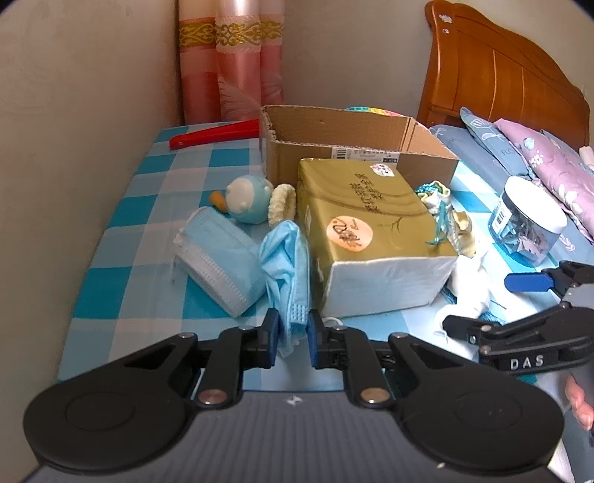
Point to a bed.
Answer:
(538, 156)

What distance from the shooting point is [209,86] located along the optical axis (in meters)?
0.523

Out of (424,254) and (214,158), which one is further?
(214,158)

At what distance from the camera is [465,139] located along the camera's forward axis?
903 mm

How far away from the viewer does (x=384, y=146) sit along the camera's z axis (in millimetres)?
394

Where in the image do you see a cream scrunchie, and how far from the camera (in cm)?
(280,204), 23.7 cm

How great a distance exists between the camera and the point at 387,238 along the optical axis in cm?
17.1

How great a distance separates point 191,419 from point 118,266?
21.8 centimetres

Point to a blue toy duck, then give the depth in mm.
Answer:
(245, 199), 235 mm

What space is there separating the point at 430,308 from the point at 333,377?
10.3cm

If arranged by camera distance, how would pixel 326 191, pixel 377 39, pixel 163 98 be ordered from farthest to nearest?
pixel 377 39 > pixel 163 98 > pixel 326 191

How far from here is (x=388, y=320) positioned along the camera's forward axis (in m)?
0.198

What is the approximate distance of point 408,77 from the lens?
100.8 cm

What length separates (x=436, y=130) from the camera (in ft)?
3.169

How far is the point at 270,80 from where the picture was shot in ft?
1.850

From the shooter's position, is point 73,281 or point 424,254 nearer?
point 424,254

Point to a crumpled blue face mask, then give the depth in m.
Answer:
(286, 260), 0.164 m

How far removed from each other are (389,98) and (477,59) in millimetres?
497

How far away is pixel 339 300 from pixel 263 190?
11.8 cm

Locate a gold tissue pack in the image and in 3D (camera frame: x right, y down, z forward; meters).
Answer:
[368,230], at (0.048, -0.013, 0.174)

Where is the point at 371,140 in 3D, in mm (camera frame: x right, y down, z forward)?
(118, -166, 386)

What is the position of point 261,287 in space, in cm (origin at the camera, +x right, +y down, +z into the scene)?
(-2.3, 2.7, 20.0)
